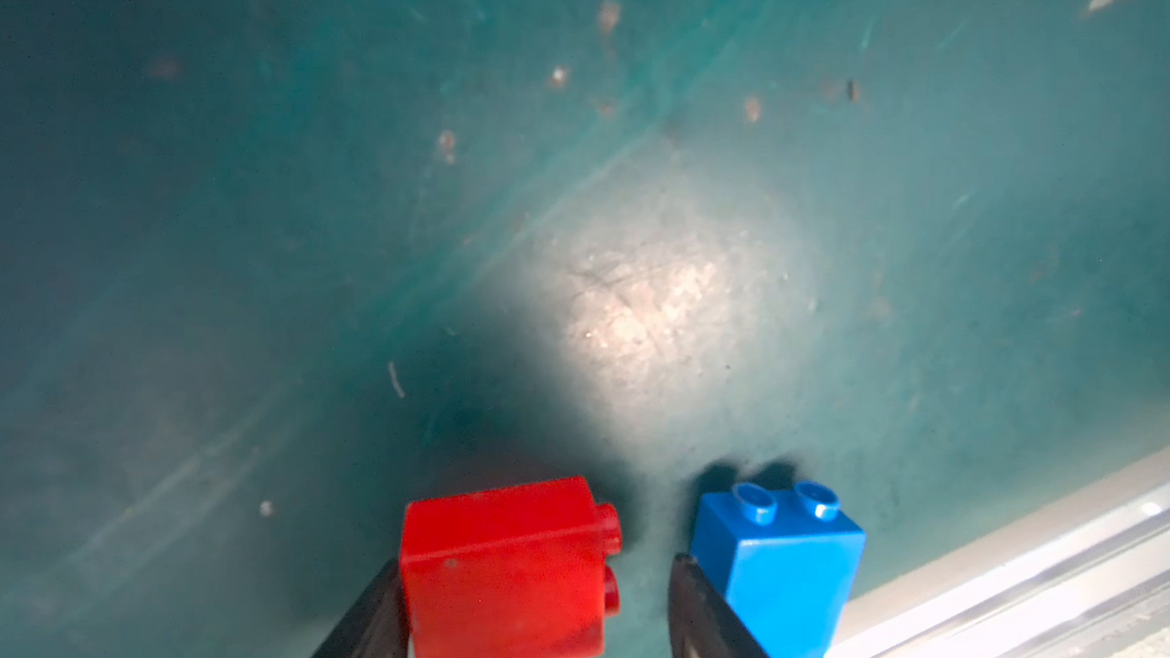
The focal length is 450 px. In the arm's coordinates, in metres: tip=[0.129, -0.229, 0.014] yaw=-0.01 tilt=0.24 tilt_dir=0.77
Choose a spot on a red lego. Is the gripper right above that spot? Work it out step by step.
Red lego: pixel (508, 576)
Where the gripper would land: (533, 567)
Offset right in the image ≈ -0.006 m
Offset up in the image ≈ 0.010 m, after correcting for the viewing angle (in raw pixels, the point is below the landing spot)
Image right, in the arm's axes = (cos(yaw), sin(yaw)) = (cos(-0.01), sin(-0.01)) = (1.000, -0.010)
Image up, in the arm's axes = (-sin(yaw), cos(yaw)) = (0.010, 1.000)
Move = offset right × image right + offset up × image up = -0.006 × (1.000, -0.010) + 0.010 × (0.010, 1.000) = (-0.006, 0.010) m
Goal = tip + move = (0.129, -0.229) + (-0.006, 0.010) = (0.123, -0.219) m
Length of the move = √((-0.006)² + 0.010²) = 0.012 m
Lined up (within 0.02 m)? 0.012 < 0.02, so yes
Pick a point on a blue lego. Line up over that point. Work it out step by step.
Blue lego: pixel (779, 546)
Where the gripper would land: (533, 567)
Offset right in the image ≈ 0.053 m
Offset up in the image ≈ 0.003 m
Image right, in the arm's axes = (cos(yaw), sin(yaw)) = (cos(-0.01), sin(-0.01)) = (1.000, -0.010)
Image up, in the arm's axes = (-sin(yaw), cos(yaw)) = (0.010, 1.000)
Move = offset right × image right + offset up × image up = 0.053 × (1.000, -0.010) + 0.003 × (0.010, 1.000) = (0.053, 0.002) m
Goal = tip + move = (0.129, -0.229) + (0.053, 0.002) = (0.182, -0.227) m
Length of the move = √(0.053² + 0.002²) = 0.053 m
Lined up to begin with (within 0.02 m)? 0.053 ≥ 0.02, so no
